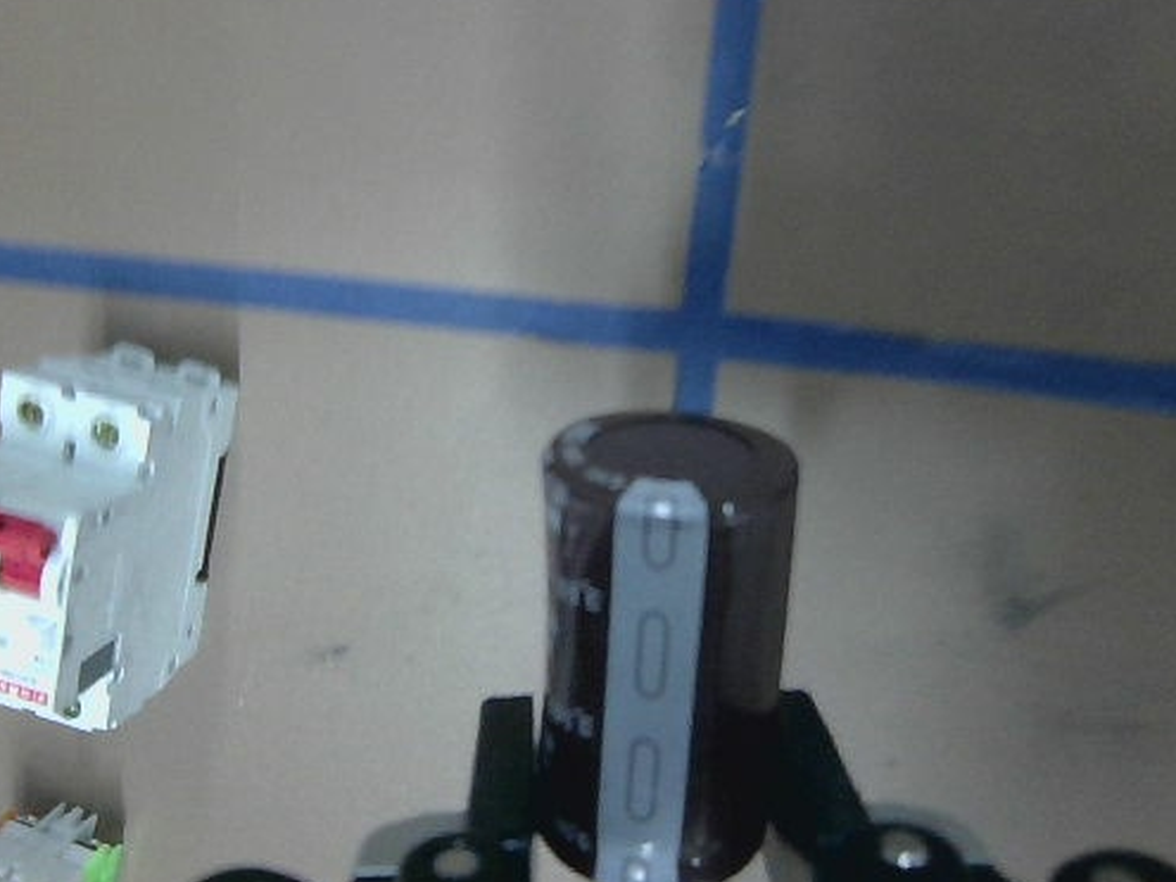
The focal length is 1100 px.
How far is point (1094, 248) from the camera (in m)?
0.233
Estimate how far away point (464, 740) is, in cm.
27.7
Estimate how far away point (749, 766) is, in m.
0.136
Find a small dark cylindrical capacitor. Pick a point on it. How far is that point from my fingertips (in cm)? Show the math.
Where the fingertips would meet: pixel (642, 762), depth ~ 16.0 cm
Small dark cylindrical capacitor: pixel (671, 507), depth ~ 12.4 cm
Forward = object depth - fingertip depth = 12.4 - 16.0 = -3.6 cm
Right of the fingertips ~ 0.1 cm
Down from the fingertips ~ -4.2 cm
Straight-line distance = sqrt(forward**2 + right**2 + down**2) = sqrt((-3.6)**2 + 0.1**2 + (-4.2)**2) = 5.5 cm
